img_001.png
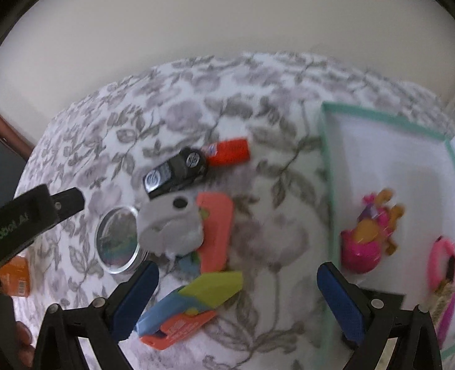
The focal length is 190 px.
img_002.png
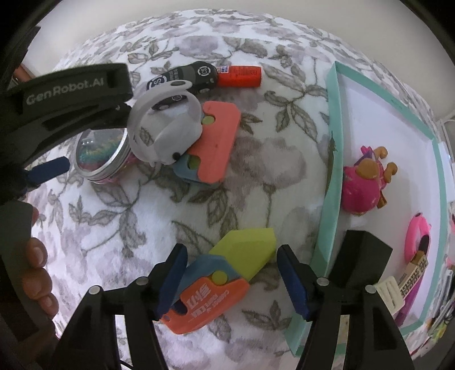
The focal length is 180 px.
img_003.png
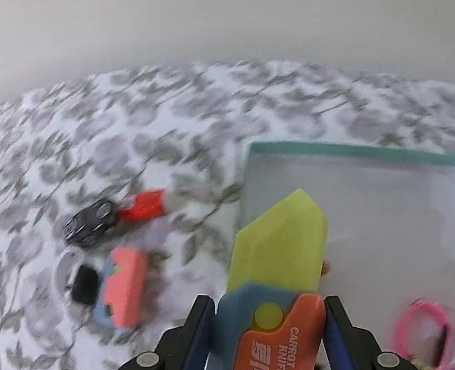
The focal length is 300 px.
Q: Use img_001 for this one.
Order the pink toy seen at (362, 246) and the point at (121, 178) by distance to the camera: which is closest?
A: the pink toy seen at (362, 246)
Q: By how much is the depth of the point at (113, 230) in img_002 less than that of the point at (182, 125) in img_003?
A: 0.231 metres
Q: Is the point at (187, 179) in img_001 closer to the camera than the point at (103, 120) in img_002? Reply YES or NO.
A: NO
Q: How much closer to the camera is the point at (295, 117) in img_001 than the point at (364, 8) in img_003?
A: 0.130 metres
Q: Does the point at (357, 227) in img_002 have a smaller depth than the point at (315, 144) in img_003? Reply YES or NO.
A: YES
